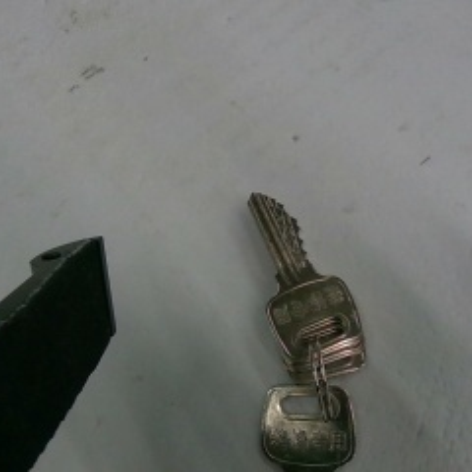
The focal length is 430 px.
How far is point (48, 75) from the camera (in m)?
0.163
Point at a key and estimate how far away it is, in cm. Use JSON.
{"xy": [305, 441], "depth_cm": 10.9}
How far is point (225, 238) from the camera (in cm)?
13.5
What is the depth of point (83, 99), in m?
0.159
